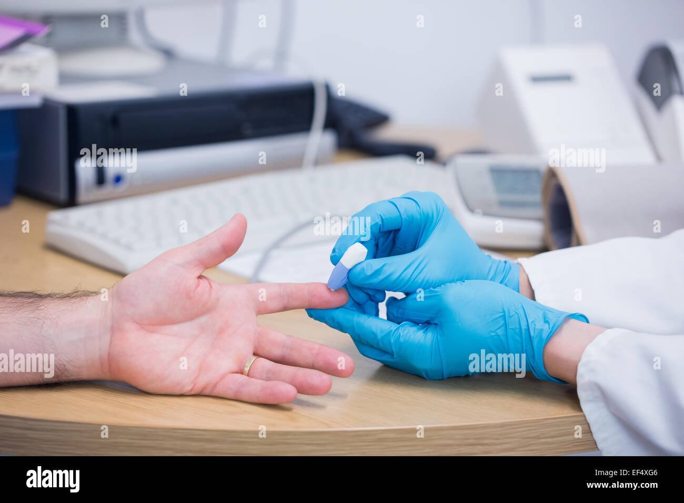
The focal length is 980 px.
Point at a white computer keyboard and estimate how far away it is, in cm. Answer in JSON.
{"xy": [221, 200], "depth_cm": 96.7}
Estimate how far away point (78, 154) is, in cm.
97.4
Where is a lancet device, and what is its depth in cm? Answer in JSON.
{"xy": [346, 265], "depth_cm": 69.9}
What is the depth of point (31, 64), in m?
0.97
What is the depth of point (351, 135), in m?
1.33
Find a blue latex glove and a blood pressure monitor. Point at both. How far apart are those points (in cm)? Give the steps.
Blue latex glove: at (451, 328), depth ≈ 69.7 cm
Blood pressure monitor: at (499, 198), depth ≈ 94.5 cm
Offset in the image plane ≈ 12.9 cm
Depth offset = 94.5 - 69.7 = 24.8 cm
Distance = √(offset in the image plane² + depth offset²) = √(12.9² + 24.8²) = 28.0 cm
